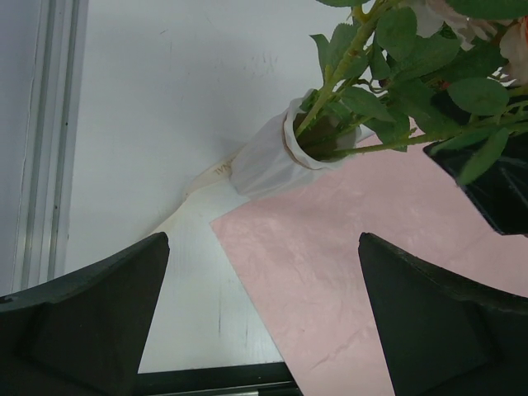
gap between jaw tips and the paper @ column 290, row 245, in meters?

0.362m.

